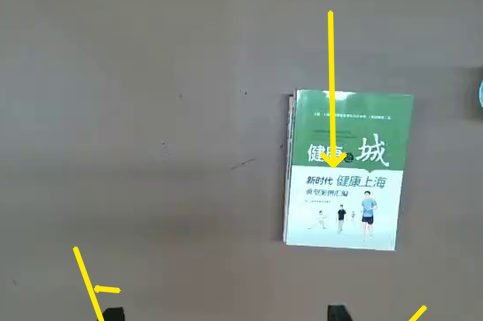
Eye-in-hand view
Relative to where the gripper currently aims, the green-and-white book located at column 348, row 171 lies 160 millimeters right and 36 millimeters up.
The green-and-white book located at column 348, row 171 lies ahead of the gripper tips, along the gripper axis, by 376 millimeters.
